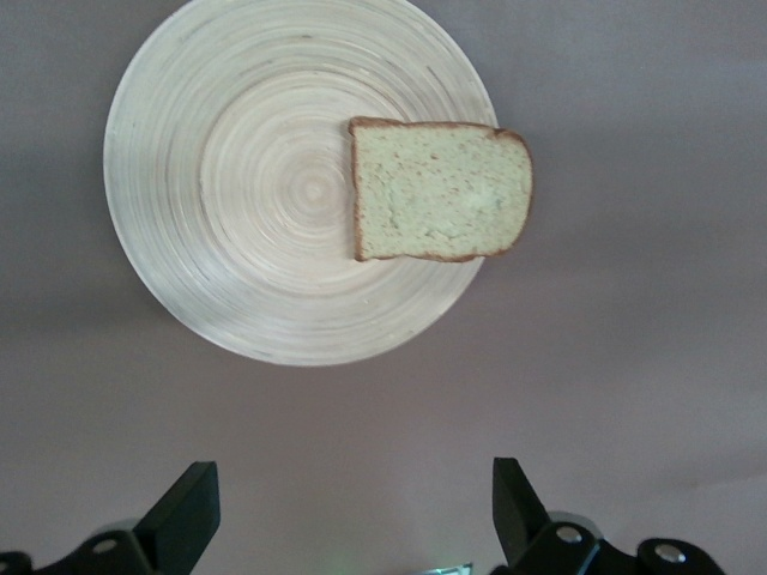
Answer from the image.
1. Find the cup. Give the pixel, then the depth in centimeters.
I can't find the cup in this picture.
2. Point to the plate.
(270, 228)
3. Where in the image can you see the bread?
(442, 191)
